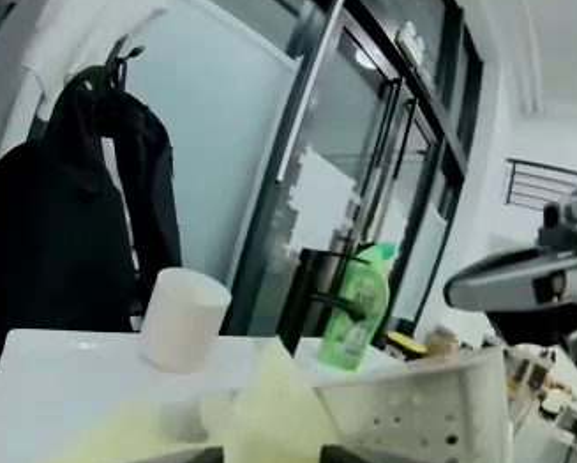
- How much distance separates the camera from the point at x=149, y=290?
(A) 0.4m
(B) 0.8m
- A
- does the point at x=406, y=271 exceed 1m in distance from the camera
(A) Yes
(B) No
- A
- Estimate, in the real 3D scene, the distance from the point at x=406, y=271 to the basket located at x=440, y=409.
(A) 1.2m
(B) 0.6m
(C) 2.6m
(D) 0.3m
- C
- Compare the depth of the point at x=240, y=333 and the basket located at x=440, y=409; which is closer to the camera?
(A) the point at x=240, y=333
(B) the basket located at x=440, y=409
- B
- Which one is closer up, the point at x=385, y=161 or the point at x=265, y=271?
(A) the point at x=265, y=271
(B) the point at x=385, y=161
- A
